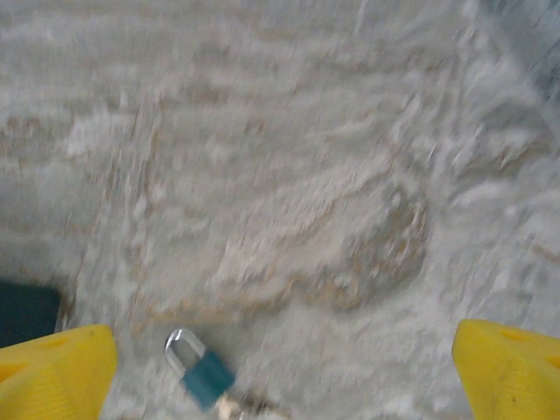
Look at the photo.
Give me the depth of the padlock seen at 203,374. Reply in plain English.
Looking through the camera, the padlock seen at 203,374 is about 19.8 centimeters away.

Which of these is closer to the viewer: the surface at 459,146 or the surface at 217,363? Reply in plain English.
Between the surface at 459,146 and the surface at 217,363, the one that comes first in depth is the surface at 217,363.

Figure out whether the surface at 375,304 or the surface at 198,385 is nearer the camera. Reply in plain English.
Checking the surface at 198,385 against the surface at 375,304, the one with less depth is the surface at 198,385.

Who's farther from the camera here, the surface at 242,131 or the surface at 373,385? Reply in plain English.
When the surface at 242,131 and the surface at 373,385 are compared by camera distance, the farther is the surface at 242,131.

the camera and the surface at 282,228 less than 46 centimeters apart?
Yes.

Let me check the distance from the surface at 242,131 to the padlock seen at 203,374. Reply in plain English.
Between the surface at 242,131 and the padlock seen at 203,374, the distance is 16.9 centimeters.

